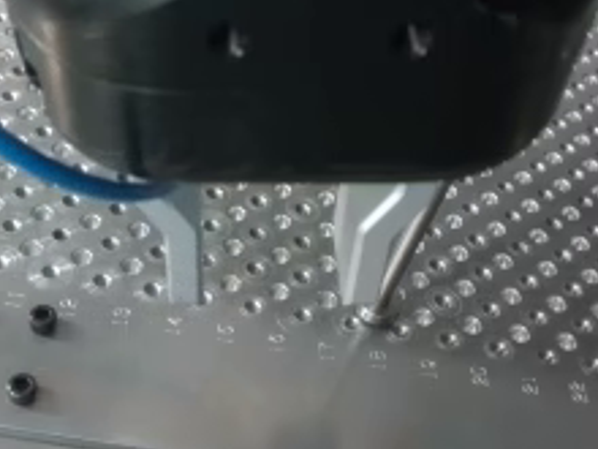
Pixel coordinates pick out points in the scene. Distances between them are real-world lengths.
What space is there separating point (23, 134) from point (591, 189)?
27.8 cm

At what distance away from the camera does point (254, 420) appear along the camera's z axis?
0.290 metres

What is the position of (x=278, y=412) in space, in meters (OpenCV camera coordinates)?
(-0.007, 0.067, 0.295)

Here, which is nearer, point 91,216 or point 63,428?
point 63,428

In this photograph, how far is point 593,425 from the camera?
1.075 feet

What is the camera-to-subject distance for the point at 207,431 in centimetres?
28.2

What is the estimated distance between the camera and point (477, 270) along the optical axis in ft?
1.224

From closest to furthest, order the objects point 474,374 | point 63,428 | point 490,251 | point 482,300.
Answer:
point 63,428 → point 474,374 → point 482,300 → point 490,251

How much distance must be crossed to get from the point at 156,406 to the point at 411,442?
0.092 metres

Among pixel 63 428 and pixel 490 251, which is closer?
pixel 63 428

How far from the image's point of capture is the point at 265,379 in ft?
0.996

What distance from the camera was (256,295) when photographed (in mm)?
331

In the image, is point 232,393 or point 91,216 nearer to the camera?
point 232,393

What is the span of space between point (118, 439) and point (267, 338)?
2.84 inches

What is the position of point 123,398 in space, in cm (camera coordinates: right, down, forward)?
(-6.1, 6.1, 28.3)

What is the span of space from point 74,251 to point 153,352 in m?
0.056

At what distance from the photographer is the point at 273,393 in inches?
11.84

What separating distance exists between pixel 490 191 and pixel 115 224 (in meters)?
0.184

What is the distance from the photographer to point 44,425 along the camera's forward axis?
0.879ft

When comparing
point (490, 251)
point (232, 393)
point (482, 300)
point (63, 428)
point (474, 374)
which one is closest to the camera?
point (63, 428)

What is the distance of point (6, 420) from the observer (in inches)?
10.46

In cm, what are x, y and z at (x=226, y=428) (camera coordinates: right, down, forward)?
(-2.5, 7.1, 28.6)

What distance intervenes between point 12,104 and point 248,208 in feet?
0.396
